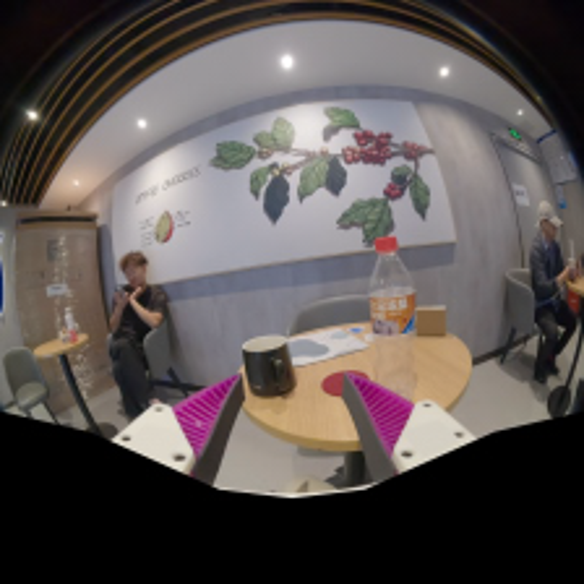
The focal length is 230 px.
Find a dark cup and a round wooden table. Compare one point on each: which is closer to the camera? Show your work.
Dark cup: pixel (269, 366), depth: about 40.4 cm
Round wooden table: pixel (311, 413), depth: about 34.0 cm
Comparison: 34.0 < 40.4
Answer: round wooden table
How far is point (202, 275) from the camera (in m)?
1.673
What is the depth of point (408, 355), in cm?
27.1
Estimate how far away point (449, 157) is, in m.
1.236
